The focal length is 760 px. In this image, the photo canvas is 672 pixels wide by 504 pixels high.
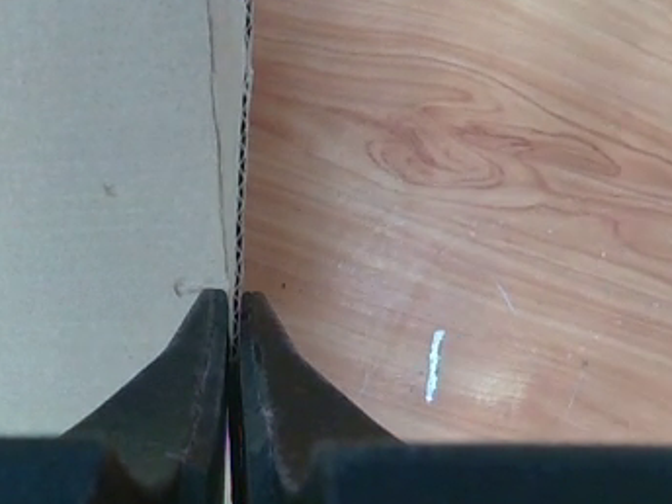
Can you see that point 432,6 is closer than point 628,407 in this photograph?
Yes

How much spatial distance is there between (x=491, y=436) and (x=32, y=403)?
0.157 meters

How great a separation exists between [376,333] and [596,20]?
125 mm

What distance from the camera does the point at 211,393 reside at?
0.315ft

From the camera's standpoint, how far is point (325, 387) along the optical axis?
99 mm

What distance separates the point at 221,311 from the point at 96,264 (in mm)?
104

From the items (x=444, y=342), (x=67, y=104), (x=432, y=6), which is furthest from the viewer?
(x=444, y=342)

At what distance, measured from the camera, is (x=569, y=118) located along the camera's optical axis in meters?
0.257

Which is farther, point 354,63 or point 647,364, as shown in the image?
point 647,364

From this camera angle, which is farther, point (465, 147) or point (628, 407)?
point (628, 407)

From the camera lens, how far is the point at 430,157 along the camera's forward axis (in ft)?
0.841

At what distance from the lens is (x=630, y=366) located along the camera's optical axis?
0.275 meters

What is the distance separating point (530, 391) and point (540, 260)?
0.151 ft

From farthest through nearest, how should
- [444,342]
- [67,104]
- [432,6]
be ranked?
1. [444,342]
2. [432,6]
3. [67,104]

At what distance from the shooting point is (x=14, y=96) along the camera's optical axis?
0.211 meters

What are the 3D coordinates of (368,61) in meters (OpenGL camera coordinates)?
(0.010, 0.063, -0.249)

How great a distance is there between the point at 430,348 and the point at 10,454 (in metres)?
0.242

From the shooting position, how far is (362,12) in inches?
9.67

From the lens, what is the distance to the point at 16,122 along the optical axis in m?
0.213

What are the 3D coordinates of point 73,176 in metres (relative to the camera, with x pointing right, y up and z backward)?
(-0.078, 0.022, -0.217)

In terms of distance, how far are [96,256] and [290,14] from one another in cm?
10.0

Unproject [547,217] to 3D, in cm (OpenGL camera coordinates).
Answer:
(7.0, 1.2, -26.3)

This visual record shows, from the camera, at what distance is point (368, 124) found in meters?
0.253
